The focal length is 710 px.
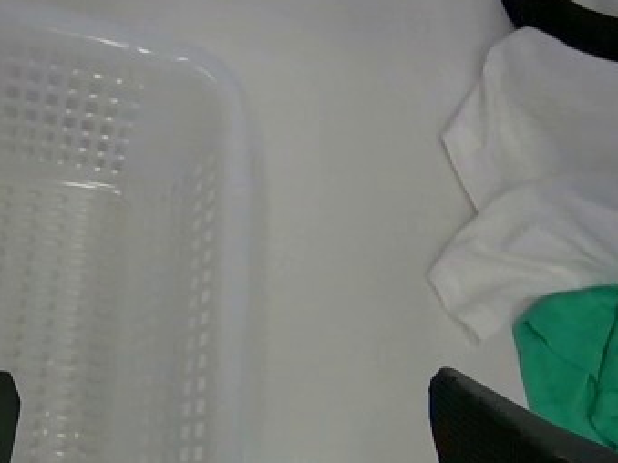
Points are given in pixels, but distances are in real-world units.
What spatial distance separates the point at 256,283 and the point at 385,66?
0.206m

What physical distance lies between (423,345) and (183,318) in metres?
0.191

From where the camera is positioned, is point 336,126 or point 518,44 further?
point 518,44

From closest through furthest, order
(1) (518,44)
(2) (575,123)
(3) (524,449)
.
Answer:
(3) (524,449) → (2) (575,123) → (1) (518,44)

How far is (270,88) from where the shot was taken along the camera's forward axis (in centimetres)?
50.4

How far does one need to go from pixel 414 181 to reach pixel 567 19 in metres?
0.209

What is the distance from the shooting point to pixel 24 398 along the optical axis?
0.362 m

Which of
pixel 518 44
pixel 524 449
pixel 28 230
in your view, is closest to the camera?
pixel 524 449

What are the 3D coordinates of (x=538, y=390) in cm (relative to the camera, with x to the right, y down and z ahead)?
(15.1, 10.7, 48.9)

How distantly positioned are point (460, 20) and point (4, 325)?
0.422m

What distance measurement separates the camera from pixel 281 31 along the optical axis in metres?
0.525

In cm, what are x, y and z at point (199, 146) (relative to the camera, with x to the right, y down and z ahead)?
(-5.7, -4.3, 36.8)

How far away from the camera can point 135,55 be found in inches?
13.88

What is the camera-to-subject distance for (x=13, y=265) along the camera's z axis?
0.386m

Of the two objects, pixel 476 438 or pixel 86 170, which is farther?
pixel 86 170

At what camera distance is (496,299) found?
0.511 metres

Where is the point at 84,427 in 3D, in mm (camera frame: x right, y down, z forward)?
(-122, 107, 369)

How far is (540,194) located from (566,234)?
3.5 centimetres

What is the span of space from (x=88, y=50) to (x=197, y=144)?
0.233 feet

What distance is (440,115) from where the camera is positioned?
554 millimetres

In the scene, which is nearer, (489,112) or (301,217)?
(301,217)

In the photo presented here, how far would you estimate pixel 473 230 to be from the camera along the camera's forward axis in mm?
523

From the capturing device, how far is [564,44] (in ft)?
1.949
